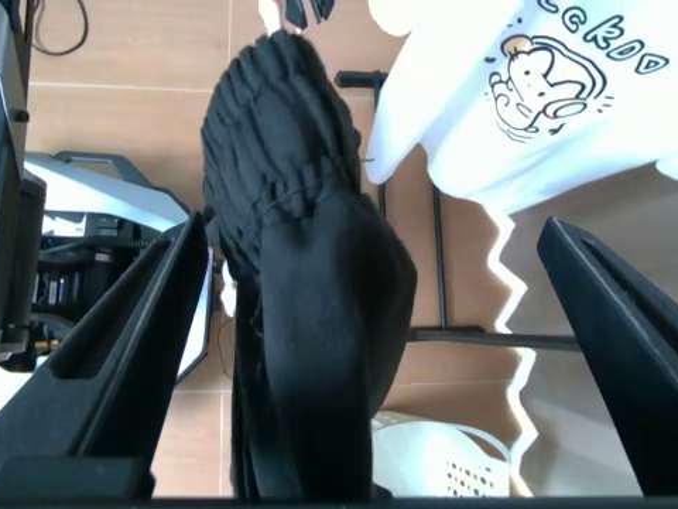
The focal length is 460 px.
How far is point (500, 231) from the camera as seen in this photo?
4.427 ft

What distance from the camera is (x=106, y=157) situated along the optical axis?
1.01 metres

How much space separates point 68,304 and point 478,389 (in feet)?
3.46

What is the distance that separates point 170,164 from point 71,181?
0.34 meters

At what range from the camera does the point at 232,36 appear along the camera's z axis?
1.34 meters

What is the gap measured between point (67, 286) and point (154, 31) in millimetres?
795

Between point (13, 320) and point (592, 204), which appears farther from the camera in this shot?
point (592, 204)

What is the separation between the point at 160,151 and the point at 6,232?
96.5cm

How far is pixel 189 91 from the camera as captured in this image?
1.30 meters

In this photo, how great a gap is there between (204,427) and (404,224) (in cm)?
78.3

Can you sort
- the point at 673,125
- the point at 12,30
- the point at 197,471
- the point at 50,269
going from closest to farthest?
1. the point at 12,30
2. the point at 673,125
3. the point at 50,269
4. the point at 197,471

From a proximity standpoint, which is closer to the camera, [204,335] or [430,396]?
[204,335]

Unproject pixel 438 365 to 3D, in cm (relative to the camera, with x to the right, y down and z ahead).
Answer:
(27.9, 31.1, 126.9)

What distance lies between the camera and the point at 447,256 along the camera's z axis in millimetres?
1312

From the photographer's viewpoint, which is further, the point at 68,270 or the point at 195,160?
the point at 195,160

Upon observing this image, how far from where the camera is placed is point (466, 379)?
127.7 centimetres

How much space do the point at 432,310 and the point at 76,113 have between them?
3.688ft

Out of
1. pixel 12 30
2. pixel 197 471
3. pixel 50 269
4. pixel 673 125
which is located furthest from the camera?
pixel 197 471

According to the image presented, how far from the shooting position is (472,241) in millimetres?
1330

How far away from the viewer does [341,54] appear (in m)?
1.42

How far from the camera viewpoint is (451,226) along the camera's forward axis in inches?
52.18

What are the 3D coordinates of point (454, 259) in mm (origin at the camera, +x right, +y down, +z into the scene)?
(333, 15, 1315)

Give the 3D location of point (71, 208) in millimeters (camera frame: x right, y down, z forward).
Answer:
(-561, -96, 945)
